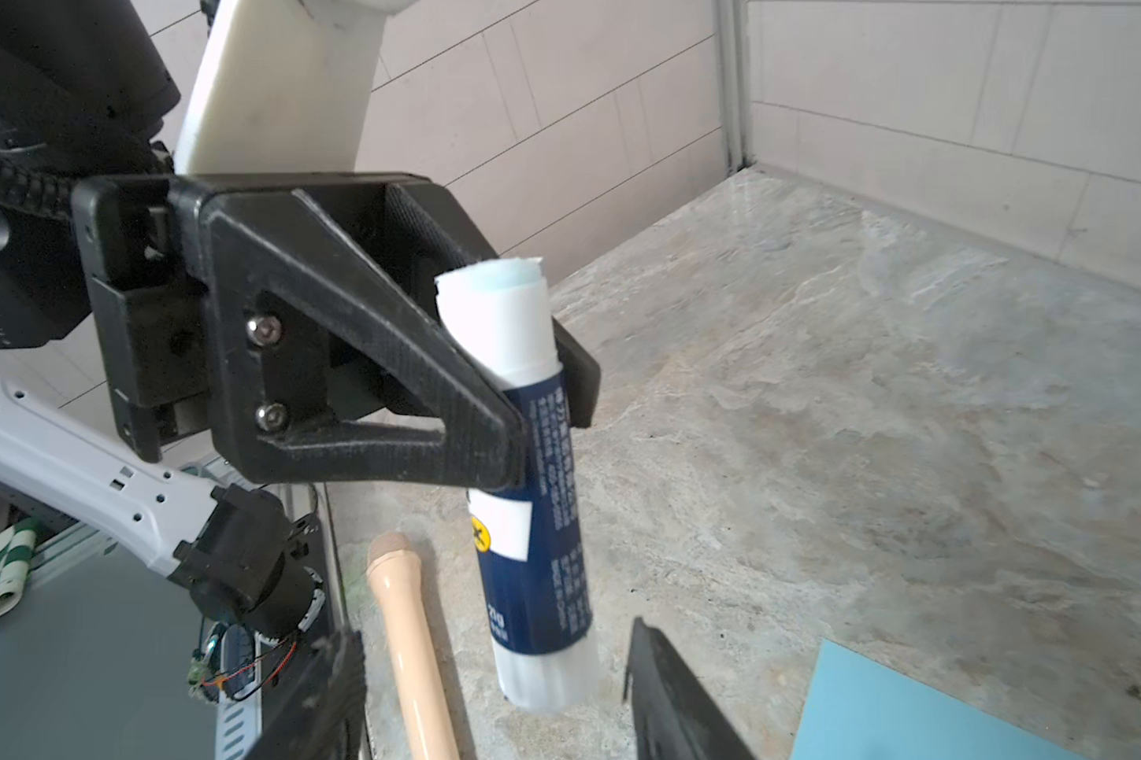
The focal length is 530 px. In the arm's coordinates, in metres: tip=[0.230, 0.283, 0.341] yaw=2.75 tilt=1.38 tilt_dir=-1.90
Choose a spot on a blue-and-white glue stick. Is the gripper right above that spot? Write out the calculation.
Blue-and-white glue stick: pixel (493, 296)
Going straight down, the gripper lands at: (526, 713)
Error right in the image ≈ 0.016 m (as if seen from straight overhead; perspective puts the point's pixel left of the landing spot)
Error up in the image ≈ 0.040 m
Image right, in the arm's axes = (cos(yaw), sin(yaw)) = (cos(2.75), sin(2.75)) = (-0.924, 0.382)
Image up, in the arm's axes = (-sin(yaw), cos(yaw)) = (-0.382, -0.924)
Move = error right × image right + error up × image up = 0.016 × (-0.924, 0.382) + 0.040 × (-0.382, -0.924) = (-0.030, -0.031) m
Target = tip + move = (0.230, 0.283) + (-0.030, -0.031) = (0.200, 0.252) m
Length of the move = √((-0.030)² + (-0.031)²) = 0.043 m
Lined up (within 0.02 m)? 0.043 ≥ 0.02, so no
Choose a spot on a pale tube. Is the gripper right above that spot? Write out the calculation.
Pale tube: pixel (393, 571)
Going straight down, the gripper lands at: (526, 713)
Error right in the image ≈ -0.189 m
Error up in the image ≈ 0.217 m
Image right, in the arm's axes = (cos(yaw), sin(yaw)) = (cos(2.75), sin(2.75)) = (-0.924, 0.382)
Image up, in the arm's axes = (-sin(yaw), cos(yaw)) = (-0.382, -0.924)
Move = error right × image right + error up × image up = -0.189 × (-0.924, 0.382) + 0.217 × (-0.382, -0.924) = (0.092, -0.273) m
Target = tip + move = (0.230, 0.283) + (0.092, -0.273) = (0.322, 0.010) m
Length of the move = √(0.092² + (-0.273)²) = 0.288 m
Lined up (within 0.02 m)? 0.288 ≥ 0.02, so no
